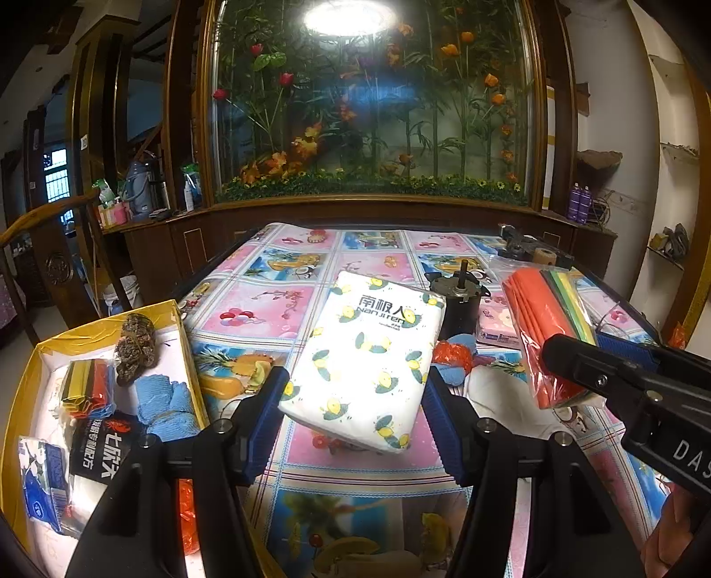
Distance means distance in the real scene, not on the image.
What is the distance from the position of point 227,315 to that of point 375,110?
1.27 metres

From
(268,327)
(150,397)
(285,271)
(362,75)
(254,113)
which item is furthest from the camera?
(254,113)

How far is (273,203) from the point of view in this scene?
4.215 feet

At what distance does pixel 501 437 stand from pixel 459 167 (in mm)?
1497

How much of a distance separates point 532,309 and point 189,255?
1.61m

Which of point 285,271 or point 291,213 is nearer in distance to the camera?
point 285,271

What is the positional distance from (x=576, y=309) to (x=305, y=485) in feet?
0.68

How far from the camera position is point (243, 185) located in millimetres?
1308

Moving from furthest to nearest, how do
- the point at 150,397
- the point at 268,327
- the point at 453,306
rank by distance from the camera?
the point at 268,327, the point at 453,306, the point at 150,397

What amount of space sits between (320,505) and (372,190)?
136.2 cm

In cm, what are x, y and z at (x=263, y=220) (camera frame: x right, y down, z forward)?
(-47.8, -41.1, 133.3)

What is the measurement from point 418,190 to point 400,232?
76.5 centimetres

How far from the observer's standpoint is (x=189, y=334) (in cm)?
29.4

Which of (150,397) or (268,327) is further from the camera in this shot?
(268,327)

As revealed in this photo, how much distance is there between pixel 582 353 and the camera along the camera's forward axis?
87mm

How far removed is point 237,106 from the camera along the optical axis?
1.10 metres

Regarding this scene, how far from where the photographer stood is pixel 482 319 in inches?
11.14

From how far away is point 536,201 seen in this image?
1.21 metres

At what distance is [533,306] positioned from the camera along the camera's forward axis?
0.13m

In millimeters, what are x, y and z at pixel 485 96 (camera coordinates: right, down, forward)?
(696, -1081, 1030)

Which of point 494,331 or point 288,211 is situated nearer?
point 494,331

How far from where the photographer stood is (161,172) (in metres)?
1.25

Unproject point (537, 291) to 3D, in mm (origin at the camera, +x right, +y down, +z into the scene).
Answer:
(103, -4, 129)
